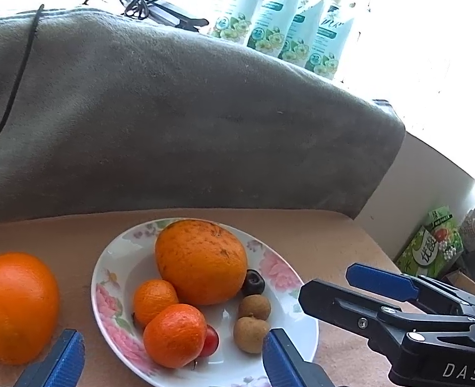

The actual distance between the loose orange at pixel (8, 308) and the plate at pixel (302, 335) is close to 20.8 cm.
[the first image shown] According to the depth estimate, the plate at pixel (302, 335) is 22.3 cm from the camera.
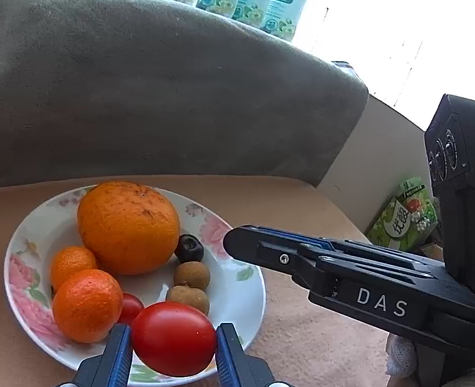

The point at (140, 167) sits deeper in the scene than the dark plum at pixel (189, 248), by 7.6 cm.
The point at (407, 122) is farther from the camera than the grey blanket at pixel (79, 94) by 36.5 cm.
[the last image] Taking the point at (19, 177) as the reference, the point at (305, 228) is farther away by 14.7 cm.
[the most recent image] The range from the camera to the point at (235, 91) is 30.7 cm.
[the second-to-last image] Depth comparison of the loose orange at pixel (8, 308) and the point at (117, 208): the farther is the point at (117, 208).
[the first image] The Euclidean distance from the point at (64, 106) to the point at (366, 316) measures 23.0 cm.
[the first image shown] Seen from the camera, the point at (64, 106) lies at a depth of 19.7 cm.
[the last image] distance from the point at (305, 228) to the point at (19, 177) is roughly 31.0 cm
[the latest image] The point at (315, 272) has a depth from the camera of 12.2 cm.
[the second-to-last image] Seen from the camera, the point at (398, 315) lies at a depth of 11.4 cm.
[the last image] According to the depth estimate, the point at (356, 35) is 138.8 cm from the camera.
